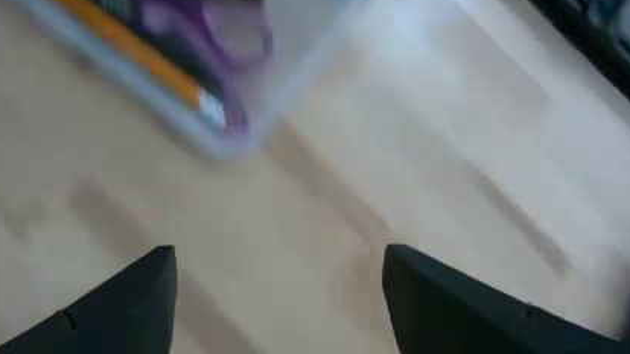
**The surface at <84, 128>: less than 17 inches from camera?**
Yes.

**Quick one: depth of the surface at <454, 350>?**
3.2 inches.

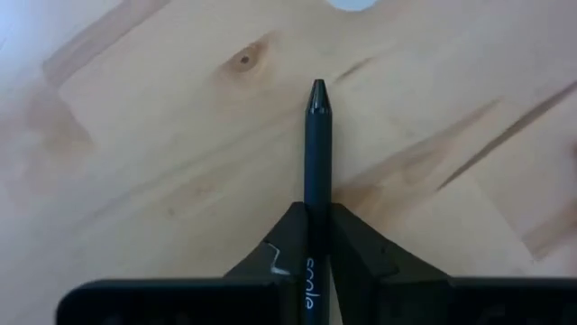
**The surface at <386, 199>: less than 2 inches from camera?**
No.

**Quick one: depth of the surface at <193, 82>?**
3.9 inches.

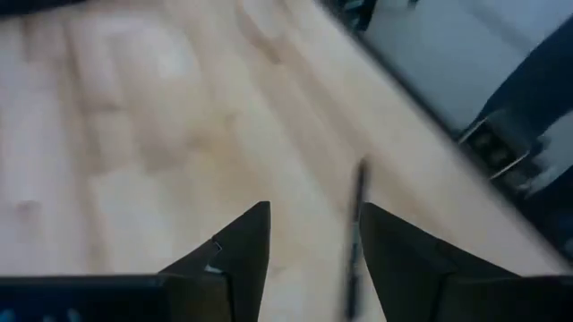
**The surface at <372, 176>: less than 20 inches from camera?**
Yes.

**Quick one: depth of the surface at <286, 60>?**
13.6 inches.

